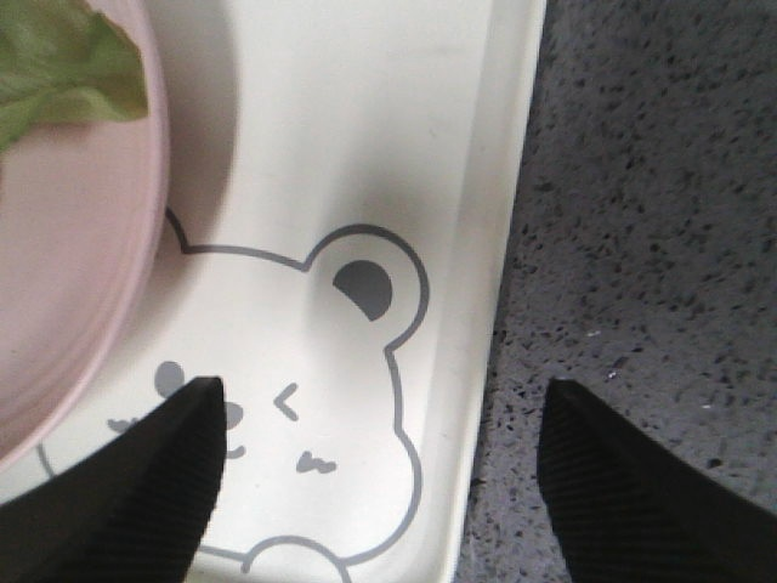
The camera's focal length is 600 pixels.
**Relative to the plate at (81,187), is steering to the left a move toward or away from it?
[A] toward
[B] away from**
[A]

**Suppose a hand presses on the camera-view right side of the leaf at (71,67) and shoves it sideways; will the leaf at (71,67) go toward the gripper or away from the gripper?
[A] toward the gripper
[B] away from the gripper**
[B]

